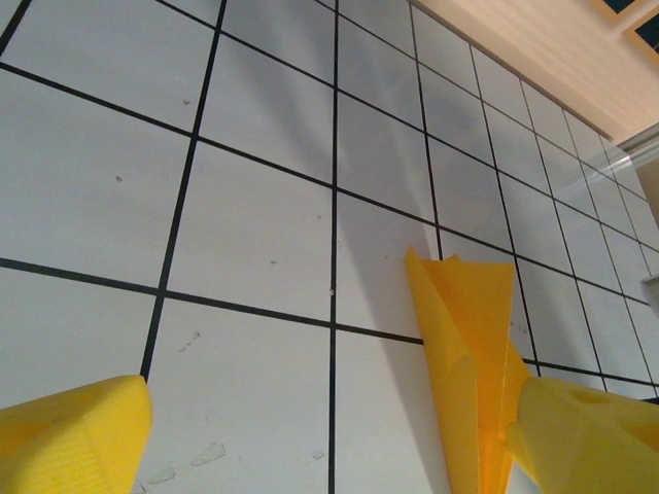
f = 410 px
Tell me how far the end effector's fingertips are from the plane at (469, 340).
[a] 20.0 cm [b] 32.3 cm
a

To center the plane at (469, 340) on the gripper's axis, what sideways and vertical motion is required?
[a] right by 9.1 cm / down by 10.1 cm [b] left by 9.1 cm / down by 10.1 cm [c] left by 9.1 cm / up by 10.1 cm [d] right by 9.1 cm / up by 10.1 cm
a

